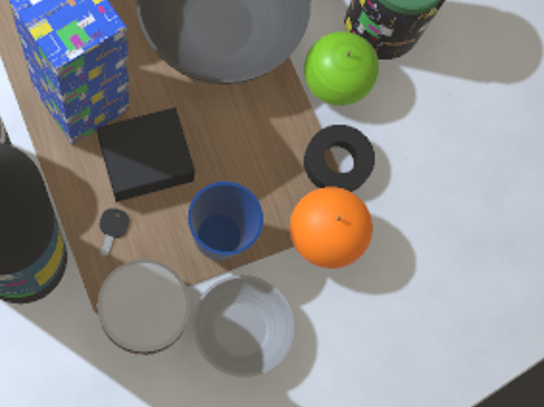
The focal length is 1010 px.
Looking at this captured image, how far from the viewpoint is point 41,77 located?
88.5 cm

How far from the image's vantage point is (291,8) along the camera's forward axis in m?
1.005

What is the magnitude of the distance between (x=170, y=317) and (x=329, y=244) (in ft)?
0.517

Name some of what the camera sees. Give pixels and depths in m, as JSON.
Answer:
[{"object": "bowl", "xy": [223, 2], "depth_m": 1.027}, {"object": "box", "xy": [74, 50], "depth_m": 0.786}, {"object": "can", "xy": [143, 306], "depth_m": 0.910}]

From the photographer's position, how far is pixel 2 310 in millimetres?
929

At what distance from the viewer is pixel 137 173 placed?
93.7 cm

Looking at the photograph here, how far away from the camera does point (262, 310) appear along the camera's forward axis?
3.135ft

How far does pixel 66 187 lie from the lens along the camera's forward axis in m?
0.963

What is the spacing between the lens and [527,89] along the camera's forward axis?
105.2 cm

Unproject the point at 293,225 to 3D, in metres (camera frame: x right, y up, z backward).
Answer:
(0.018, -0.020, -0.936)

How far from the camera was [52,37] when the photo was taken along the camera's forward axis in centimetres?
78.7

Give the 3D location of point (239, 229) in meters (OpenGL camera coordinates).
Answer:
(-0.032, -0.025, -0.971)
